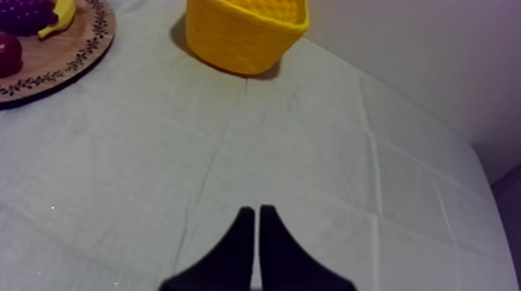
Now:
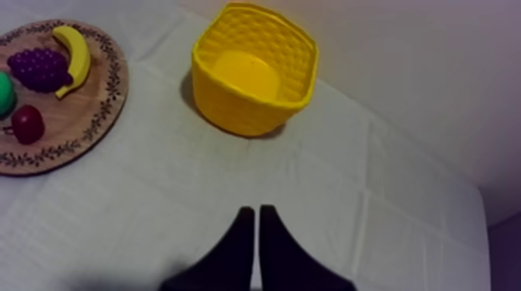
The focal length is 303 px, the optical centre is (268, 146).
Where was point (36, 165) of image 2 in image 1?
[11, 94]
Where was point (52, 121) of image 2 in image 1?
[31, 59]
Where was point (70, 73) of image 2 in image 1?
[56, 13]
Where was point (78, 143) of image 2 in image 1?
[61, 73]
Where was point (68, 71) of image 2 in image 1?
[53, 11]
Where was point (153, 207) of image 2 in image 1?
[147, 137]
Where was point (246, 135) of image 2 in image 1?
[243, 74]
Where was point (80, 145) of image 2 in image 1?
[62, 75]
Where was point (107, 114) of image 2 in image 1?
[94, 49]
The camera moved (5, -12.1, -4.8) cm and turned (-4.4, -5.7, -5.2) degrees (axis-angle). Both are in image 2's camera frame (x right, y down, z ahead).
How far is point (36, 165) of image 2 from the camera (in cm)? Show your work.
In image 1: (11, 94)
Lens distortion: too large to triangulate
Estimated depth ≈ 29.8 cm
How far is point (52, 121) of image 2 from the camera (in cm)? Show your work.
In image 1: (31, 59)
Lens distortion: too large to triangulate
Estimated depth ≈ 34.3 cm
